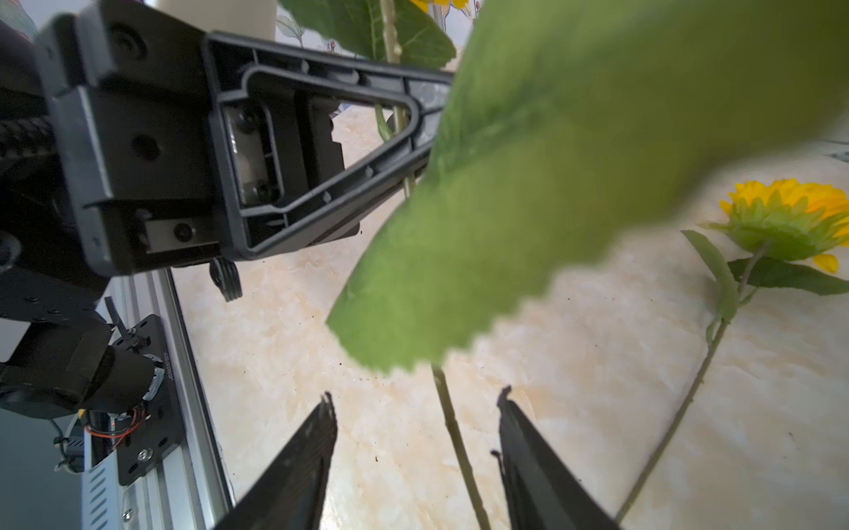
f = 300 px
- depth to the sunflower stem @ (759, 255): 0.281 m
- required lateral move for the sunflower stem @ (759, 255): Right
